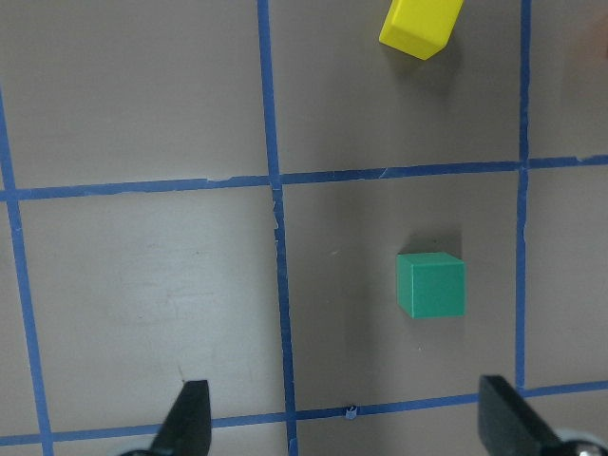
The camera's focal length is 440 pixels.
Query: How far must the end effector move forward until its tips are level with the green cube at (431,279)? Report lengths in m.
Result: 0.227 m
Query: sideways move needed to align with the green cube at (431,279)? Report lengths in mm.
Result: 96 mm to the right
